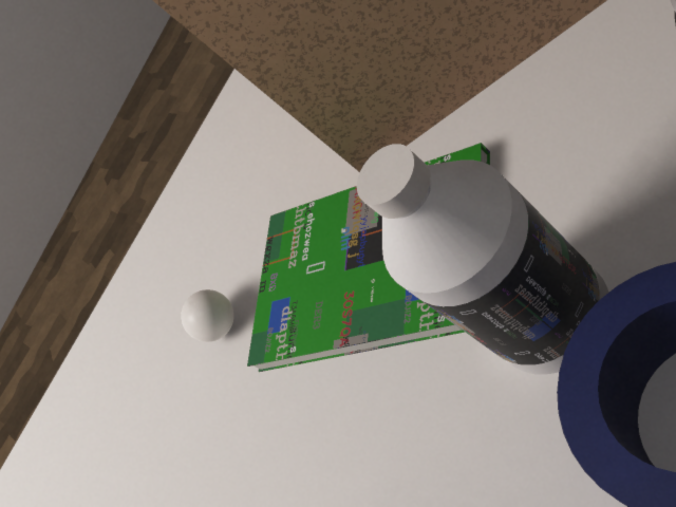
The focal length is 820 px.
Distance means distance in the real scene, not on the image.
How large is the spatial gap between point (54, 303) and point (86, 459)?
2.140m

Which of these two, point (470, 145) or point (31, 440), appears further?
point (31, 440)

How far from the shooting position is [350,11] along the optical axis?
1.649ft

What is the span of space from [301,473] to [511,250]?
0.759 ft

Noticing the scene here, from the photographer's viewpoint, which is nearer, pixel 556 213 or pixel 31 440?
pixel 556 213

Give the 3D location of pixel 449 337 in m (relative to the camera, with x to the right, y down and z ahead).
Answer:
(0.067, 0.050, 0.496)

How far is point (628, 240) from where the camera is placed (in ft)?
1.478

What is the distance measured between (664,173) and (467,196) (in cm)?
15.4

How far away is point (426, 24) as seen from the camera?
0.521 m

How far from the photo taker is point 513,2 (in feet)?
1.714

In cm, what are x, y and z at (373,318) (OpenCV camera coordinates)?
(2.2, 4.1, 52.3)

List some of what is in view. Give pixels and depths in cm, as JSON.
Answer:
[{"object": "ball", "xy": [207, 315], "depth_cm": 60.0}, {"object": "bottle", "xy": [480, 255], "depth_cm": 36.1}]

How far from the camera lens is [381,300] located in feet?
1.725

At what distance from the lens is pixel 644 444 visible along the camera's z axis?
397 millimetres

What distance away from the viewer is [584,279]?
16.45 inches

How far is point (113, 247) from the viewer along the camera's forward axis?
2599mm

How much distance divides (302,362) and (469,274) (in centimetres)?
22.5
